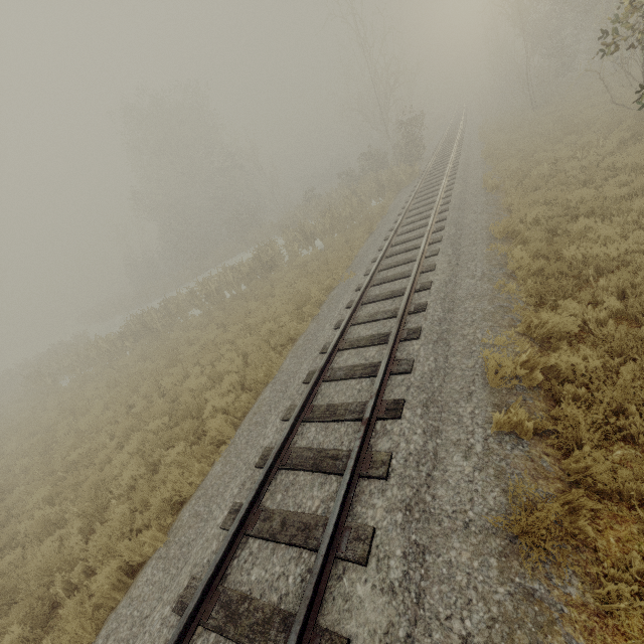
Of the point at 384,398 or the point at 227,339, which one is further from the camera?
the point at 227,339

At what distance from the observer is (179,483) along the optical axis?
6.60 meters

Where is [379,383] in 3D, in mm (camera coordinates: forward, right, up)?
(5707, 1025, -1097)

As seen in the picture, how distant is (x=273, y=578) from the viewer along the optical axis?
3977 mm

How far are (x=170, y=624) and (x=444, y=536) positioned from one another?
3616mm

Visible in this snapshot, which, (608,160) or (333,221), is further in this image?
(333,221)

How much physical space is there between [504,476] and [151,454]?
27.0ft

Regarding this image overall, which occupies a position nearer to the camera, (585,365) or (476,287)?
(585,365)

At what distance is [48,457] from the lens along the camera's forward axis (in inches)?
453

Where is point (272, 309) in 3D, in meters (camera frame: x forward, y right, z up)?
(13.10, -2.03, 0.51)

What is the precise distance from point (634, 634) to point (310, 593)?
2.92m

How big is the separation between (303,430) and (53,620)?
18.6 feet

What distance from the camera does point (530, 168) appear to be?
13.1 m

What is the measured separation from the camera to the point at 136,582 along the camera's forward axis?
5.13m

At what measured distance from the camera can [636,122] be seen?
11.8m

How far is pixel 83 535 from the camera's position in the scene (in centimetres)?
738

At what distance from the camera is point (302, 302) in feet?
40.6

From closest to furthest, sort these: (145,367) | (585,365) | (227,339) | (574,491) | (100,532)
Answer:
(574,491) < (585,365) < (100,532) < (227,339) < (145,367)

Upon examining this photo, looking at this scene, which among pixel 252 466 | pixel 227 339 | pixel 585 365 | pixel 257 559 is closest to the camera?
pixel 257 559

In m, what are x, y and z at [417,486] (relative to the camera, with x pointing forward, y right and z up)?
(4.16, 1.23, -2.13)

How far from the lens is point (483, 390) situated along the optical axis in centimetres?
504
